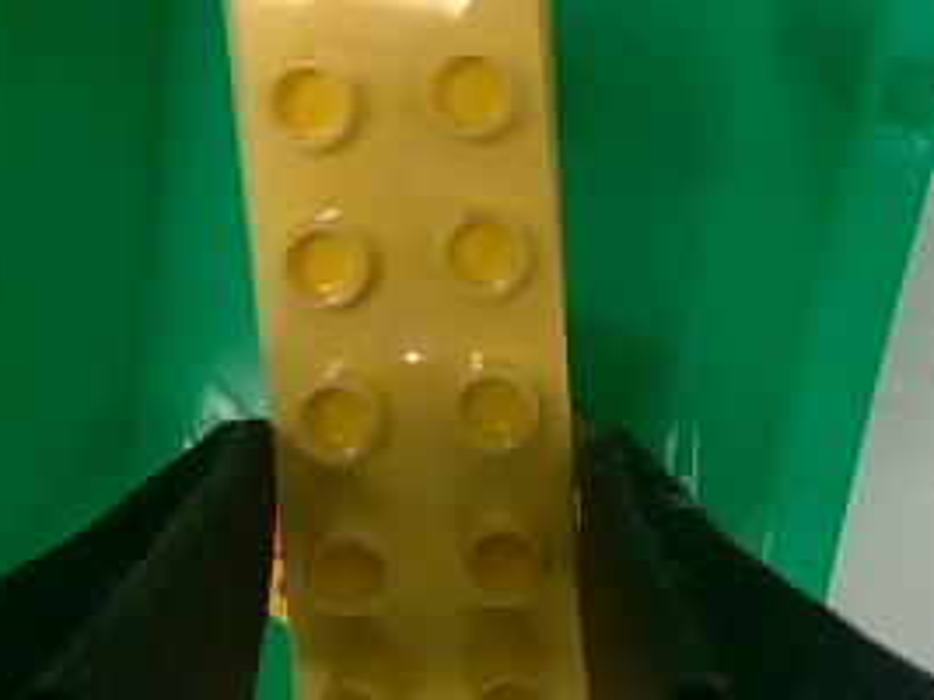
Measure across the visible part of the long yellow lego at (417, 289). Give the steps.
Real size ≈ 3.0 cm
Endpoints: (257, 298), (561, 281)
Size in the image = √((561 - 257)² + (298 - 281)²) = 304 px
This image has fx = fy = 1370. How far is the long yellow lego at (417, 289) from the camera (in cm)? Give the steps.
Distance from the camera = focal length · real size / size in the image = 1370 · 3.0 / 304 = 13.5 cm
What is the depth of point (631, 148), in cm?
22.8
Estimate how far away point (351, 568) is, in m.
0.139
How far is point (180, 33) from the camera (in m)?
0.227
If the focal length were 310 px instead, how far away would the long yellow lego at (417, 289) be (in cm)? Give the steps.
Distance from the camera = focal length · real size / size in the image = 310 · 3.0 / 304 = 3.1 cm
